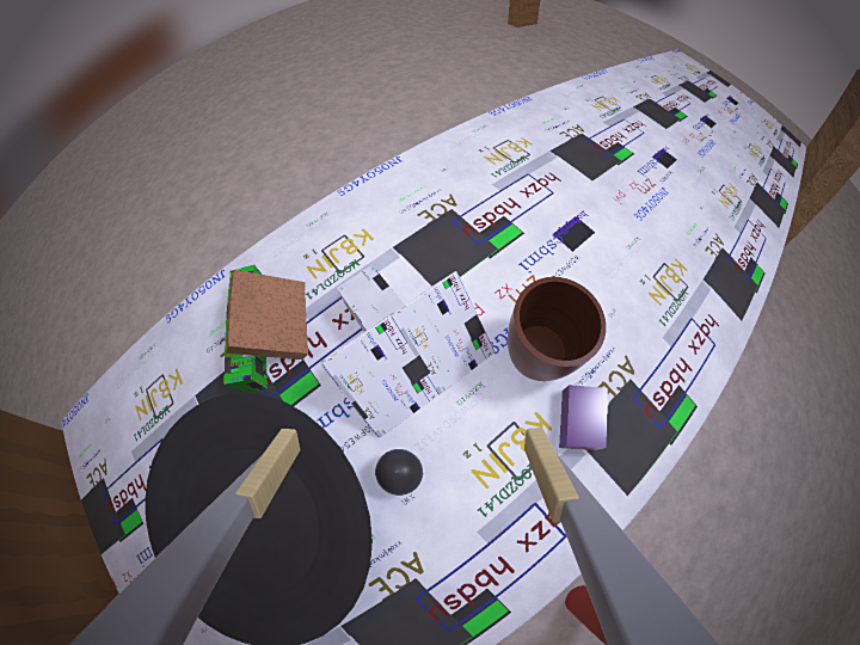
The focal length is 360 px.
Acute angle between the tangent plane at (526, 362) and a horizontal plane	87 deg
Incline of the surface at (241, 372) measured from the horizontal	0 deg
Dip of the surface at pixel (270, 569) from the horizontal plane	0 deg
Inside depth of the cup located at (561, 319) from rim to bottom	0.073 m
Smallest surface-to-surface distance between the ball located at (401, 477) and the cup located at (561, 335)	0.116 m
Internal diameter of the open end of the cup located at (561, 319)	0.069 m
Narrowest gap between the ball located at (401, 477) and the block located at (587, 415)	0.124 m
